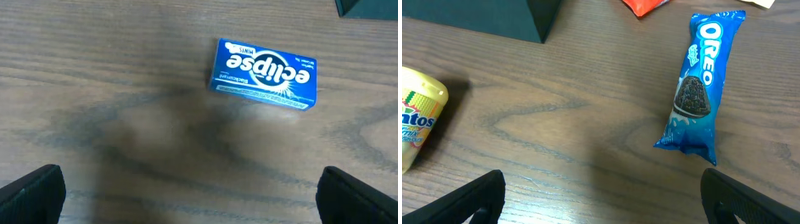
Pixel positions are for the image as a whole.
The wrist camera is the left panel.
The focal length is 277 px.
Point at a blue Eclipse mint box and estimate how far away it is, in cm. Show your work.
Pixel: (263, 75)
Edge pixels: (214, 64), (316, 85)
Apparent span = sqrt((316 - 214)^2 + (85 - 64)^2) = 104 px
Real span ≈ 7.5 cm
Distance = focal length * real span / apparent span = 277 * 7.5 / 104 = 20.0 cm
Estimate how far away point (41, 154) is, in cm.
18.6
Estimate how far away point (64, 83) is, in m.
0.207
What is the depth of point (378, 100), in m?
0.223
